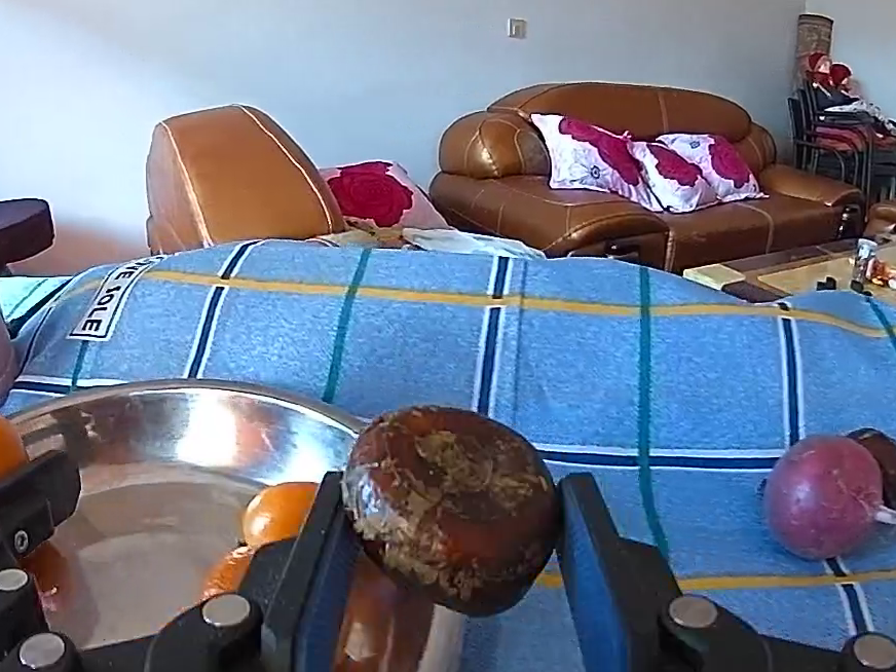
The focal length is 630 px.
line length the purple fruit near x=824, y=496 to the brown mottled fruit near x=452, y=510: 7.0in
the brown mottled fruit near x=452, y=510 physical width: 1.6in
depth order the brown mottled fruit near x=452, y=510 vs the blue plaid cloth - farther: the blue plaid cloth
